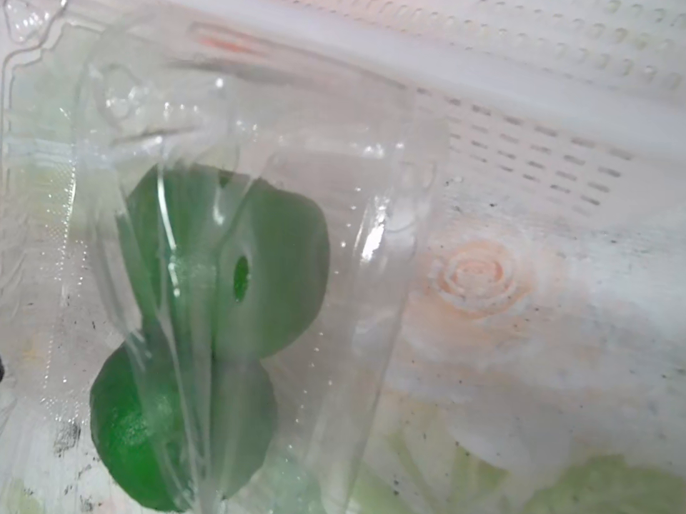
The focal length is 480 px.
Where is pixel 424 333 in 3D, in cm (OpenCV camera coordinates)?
(3.3, 3.3, 23.8)

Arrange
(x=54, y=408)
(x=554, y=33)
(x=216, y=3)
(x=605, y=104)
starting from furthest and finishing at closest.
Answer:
(x=554, y=33), (x=54, y=408), (x=216, y=3), (x=605, y=104)

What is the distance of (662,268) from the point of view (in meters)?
0.245

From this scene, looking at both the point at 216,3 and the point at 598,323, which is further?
the point at 598,323

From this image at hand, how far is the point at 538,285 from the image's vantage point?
0.802ft

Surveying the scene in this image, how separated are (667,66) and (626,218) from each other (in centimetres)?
7.9

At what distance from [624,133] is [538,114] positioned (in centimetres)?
2.0

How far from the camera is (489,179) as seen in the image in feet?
0.831

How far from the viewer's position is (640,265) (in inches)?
9.69

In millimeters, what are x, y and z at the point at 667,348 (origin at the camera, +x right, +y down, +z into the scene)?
(120, 34, 232)

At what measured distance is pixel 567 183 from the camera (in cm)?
22.4

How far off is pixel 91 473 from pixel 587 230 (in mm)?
257

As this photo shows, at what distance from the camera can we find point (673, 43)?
11.32 inches

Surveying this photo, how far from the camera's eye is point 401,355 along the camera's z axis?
234mm

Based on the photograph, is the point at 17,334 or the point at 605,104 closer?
the point at 605,104

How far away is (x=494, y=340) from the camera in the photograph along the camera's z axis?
0.774 ft

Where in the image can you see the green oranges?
(244,270)

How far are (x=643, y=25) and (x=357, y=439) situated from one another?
23.7cm
